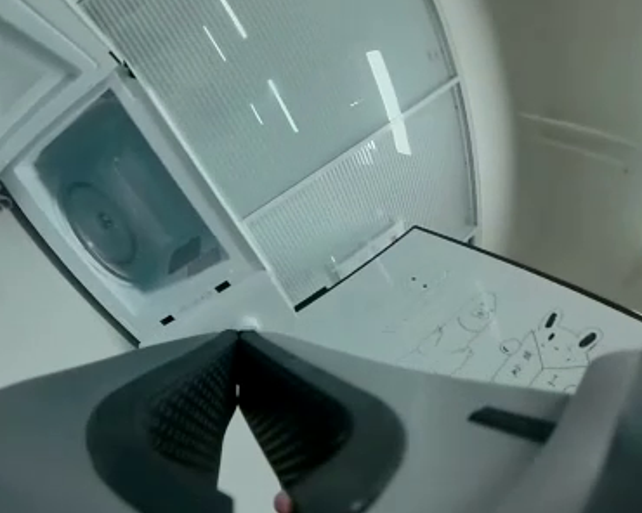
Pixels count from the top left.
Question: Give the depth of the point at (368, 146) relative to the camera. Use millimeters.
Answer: The depth is 1179 mm.

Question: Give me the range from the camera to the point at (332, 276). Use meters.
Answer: Somewhere near 1.44 m.

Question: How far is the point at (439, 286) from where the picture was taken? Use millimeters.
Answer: I'd estimate 1055 mm.

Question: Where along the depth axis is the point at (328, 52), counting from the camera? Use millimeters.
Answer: About 881 mm.

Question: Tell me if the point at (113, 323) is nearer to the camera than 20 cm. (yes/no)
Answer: No

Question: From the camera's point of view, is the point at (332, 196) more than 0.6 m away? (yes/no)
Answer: Yes

